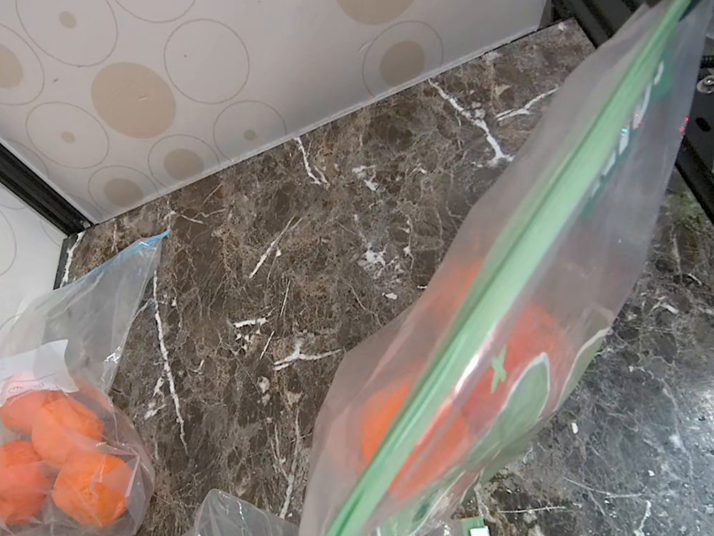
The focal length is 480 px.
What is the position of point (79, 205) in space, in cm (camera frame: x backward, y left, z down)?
(-72.5, 44.5, -9.2)

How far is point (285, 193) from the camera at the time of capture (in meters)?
0.574

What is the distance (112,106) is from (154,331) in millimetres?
295

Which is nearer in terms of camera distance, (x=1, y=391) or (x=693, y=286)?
(x=693, y=286)

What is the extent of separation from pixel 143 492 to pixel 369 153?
0.406 metres

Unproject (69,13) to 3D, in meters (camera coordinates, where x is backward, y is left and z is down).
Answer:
(-0.523, 0.325, -0.267)

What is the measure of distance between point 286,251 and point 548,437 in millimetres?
307

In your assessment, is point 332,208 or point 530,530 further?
point 332,208

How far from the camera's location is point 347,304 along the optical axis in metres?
0.471

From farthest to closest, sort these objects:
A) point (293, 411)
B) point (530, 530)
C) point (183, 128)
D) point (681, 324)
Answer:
point (183, 128)
point (293, 411)
point (681, 324)
point (530, 530)

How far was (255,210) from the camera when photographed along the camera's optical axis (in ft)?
1.889

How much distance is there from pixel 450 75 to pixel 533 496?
428 millimetres

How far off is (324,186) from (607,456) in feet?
1.209

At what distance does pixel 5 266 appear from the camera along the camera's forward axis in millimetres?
609

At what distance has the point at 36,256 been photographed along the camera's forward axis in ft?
2.170

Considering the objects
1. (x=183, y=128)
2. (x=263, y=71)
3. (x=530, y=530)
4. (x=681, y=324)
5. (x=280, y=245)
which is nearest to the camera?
(x=530, y=530)

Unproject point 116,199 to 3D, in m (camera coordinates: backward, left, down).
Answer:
(-0.729, 0.385, -0.101)

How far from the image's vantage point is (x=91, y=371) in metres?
0.429

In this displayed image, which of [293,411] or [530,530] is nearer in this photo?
[530,530]

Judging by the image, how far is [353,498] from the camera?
0.089 m

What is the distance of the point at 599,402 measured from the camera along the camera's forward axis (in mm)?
365

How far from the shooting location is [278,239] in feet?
1.778

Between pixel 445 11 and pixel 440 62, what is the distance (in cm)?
6.1
